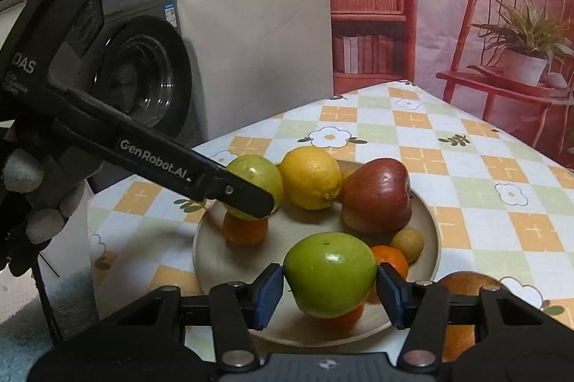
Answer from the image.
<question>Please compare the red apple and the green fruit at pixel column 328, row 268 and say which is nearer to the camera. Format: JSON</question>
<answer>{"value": "green fruit"}</answer>
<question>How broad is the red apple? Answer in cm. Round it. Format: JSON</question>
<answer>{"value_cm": 5}</answer>
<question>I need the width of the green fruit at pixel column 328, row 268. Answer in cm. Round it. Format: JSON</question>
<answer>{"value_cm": 4}</answer>
